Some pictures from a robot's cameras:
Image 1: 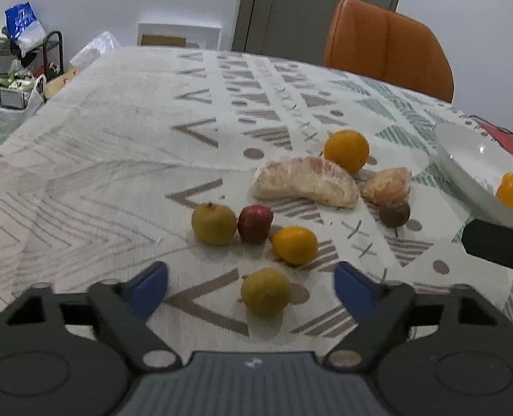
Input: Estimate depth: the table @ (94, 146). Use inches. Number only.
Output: 9.6
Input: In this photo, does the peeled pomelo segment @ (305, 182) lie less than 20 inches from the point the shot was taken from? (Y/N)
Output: Y
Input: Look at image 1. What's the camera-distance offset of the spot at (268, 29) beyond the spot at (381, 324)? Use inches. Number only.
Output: 58.4
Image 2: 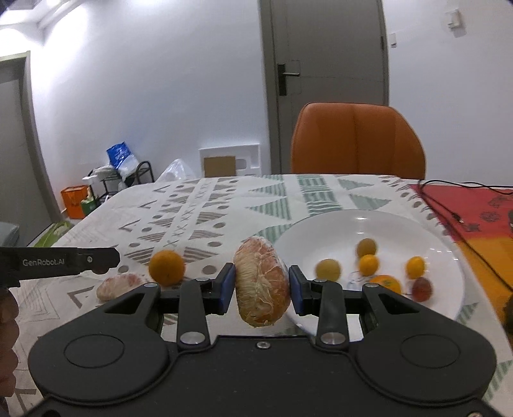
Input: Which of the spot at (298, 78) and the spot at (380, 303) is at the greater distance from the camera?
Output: spot at (298, 78)
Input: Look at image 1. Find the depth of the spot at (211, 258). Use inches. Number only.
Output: 7.4
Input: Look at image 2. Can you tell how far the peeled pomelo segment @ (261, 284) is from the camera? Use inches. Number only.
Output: 4.5
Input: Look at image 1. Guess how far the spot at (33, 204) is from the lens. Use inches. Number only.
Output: 7.3
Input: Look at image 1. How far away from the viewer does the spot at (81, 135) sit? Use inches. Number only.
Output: 9.9
